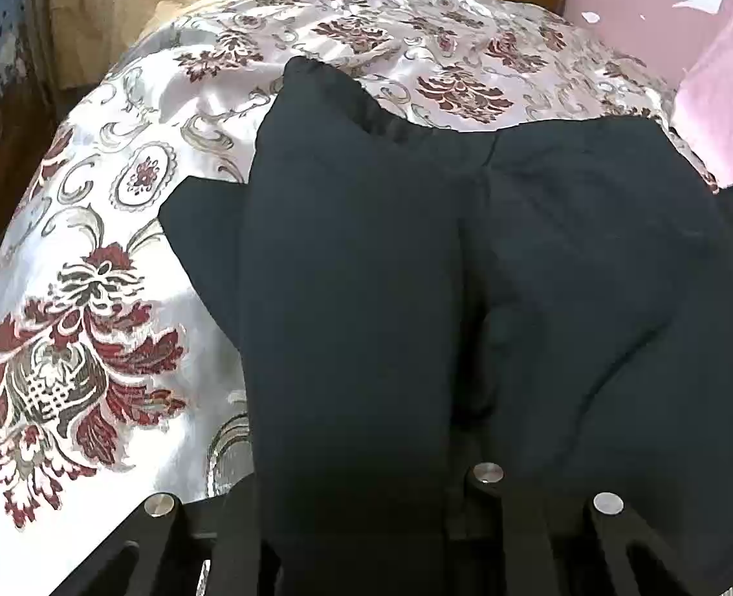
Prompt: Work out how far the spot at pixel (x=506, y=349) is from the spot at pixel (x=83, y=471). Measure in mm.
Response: Roughly 194 mm

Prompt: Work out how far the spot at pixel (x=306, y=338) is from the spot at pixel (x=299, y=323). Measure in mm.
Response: Roughly 6 mm

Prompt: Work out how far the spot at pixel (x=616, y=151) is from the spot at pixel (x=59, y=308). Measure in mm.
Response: Roughly 357 mm

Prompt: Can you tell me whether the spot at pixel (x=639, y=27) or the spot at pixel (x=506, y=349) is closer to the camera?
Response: The spot at pixel (x=506, y=349)

